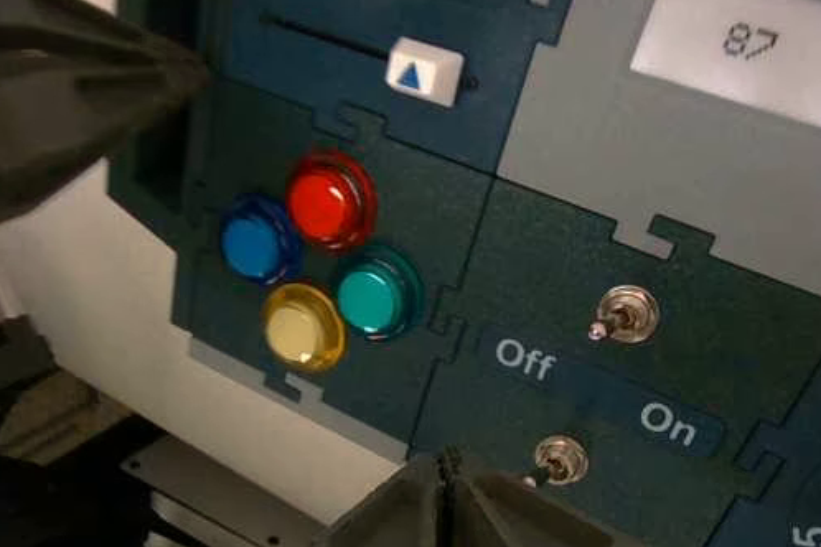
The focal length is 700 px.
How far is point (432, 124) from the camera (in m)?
0.210
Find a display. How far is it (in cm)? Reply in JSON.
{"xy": [755, 42], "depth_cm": 16.8}
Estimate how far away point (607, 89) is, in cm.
18.6
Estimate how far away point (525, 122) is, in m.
0.198
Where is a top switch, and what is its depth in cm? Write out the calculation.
Location: (625, 317)
Edges: (595, 314), (658, 314)
Span in pixels = 658 − 595 = 63 px
True span ≈ 1.7 cm
Distance from the camera = focal length × true span / span in pixels = 700 × 1.7 / 63 = 18.9 cm
